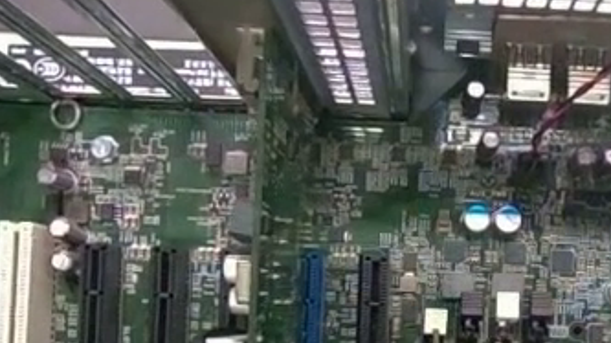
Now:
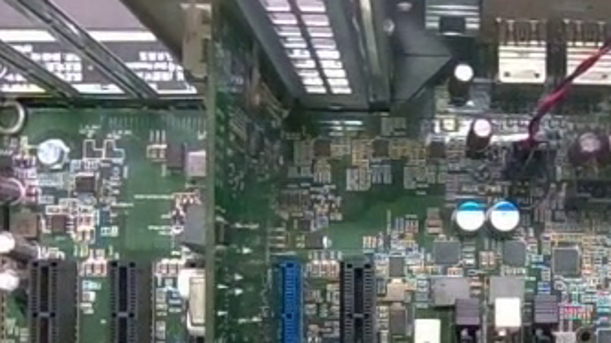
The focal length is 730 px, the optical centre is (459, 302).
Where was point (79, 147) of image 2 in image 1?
[128, 143]
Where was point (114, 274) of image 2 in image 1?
[157, 258]
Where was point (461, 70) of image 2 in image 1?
[474, 87]
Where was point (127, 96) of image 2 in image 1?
[173, 99]
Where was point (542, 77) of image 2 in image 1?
[546, 96]
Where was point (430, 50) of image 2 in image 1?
[446, 66]
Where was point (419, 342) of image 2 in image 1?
[428, 329]
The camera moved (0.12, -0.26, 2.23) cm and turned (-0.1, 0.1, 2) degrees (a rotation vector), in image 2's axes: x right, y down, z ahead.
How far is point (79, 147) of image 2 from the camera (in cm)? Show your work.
Match in image 1: (128, 143)
Lens distortion: small
Corrected for the turn = (128, 143) rotated by (0.1, -0.1, -2) degrees = (121, 153)
Disparity in x = 121 - 79 = 42 px
Pixels from centre = 121 - 459 = -338 px
Depth = (focal length * move right - pixels from centre * move ahead) / disparity = (730 * 0.12 - (-338) * 2.23) / 42 = (87.6 - (-753.74)) / 42 = 841.34 / 42 = 20.0 cm
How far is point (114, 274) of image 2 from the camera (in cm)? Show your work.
Match in image 1: (157, 258)
Lens distortion: small
Corrected for the turn = (157, 258) rotated by (0.1, -0.1, -2) degrees = (154, 267)
Disparity in x = 154 - 114 = 40 px
Pixels from centre = 154 - 459 = -305 px
Depth = (focal length * move right - pixels from centre * move ahead) / disparity = (730 * 0.12 - (-305) * 2.23) / 40 = (87.6 - (-680.15)) / 40 = 767.75 / 40 = 19.2 cm
